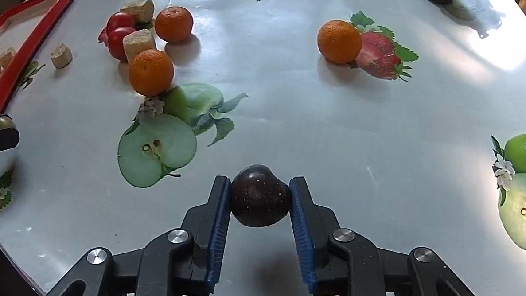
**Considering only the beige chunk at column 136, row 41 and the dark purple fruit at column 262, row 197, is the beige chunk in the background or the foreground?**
The background

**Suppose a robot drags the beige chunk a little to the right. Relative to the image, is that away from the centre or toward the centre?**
Toward the centre

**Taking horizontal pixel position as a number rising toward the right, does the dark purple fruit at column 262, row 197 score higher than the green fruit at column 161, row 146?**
Yes

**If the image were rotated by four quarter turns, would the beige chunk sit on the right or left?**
Left

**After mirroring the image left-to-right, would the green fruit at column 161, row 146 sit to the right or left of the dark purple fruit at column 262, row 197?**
Right

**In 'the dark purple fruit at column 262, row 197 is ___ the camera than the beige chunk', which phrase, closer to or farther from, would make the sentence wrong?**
Farther from

